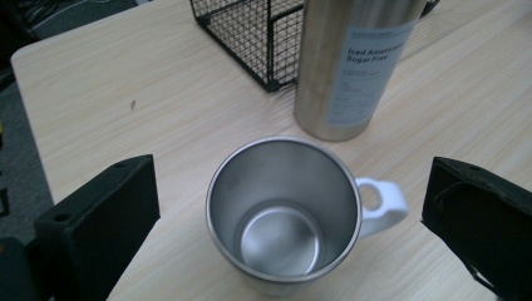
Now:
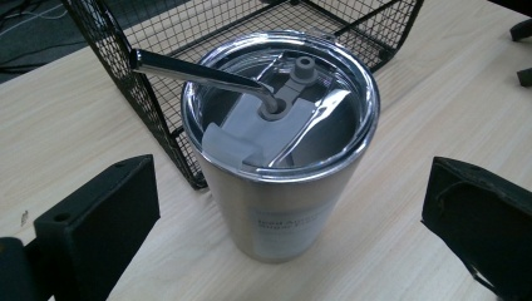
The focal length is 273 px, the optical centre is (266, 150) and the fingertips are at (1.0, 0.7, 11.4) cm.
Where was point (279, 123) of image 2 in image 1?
out of view
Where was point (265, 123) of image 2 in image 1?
out of view
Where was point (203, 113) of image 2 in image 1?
out of view
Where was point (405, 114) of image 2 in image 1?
[442, 51]
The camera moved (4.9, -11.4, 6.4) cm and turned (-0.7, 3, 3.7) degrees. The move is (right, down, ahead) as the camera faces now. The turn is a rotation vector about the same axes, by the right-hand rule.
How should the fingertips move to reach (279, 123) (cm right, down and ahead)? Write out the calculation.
In image 1: out of view, so can't triangulate
Depth ≈ 11.9 cm
Right of the camera = (x - centre x) * depth / focal length = (279 - 266) * 11.9 / 273 = 0.6 cm
Down from the camera = (y - centre y) * depth / focal length = (123 - 150) * 11.9 / 273 = -1.2 cm
Offset = (right, down, depth) - fingertips = (0.6, -1.2, 11.9) - (1.0, 0.7, 11.4) = (-0.4, -1.9, 0.5) cm
Would the fingertips close on that exact spot? maybe
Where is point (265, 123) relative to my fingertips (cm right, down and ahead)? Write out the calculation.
In image 1: out of view, so can't triangulate
Depth ≈ 11.9 cm
Right of the camera = (x - centre x) * depth / focal length = (265 - 266) * 11.9 / 273 = 0.0 cm
Down from the camera = (y - centre y) * depth / focal length = (123 - 150) * 11.9 / 273 = -1.2 cm
Offset = (right, down, depth) - fingertips = (0.0, -1.2, 11.9) - (1.0, 0.7, 11.4) = (-1.0, -1.9, 0.5) cm
Would the fingertips close on that exact spot? maybe
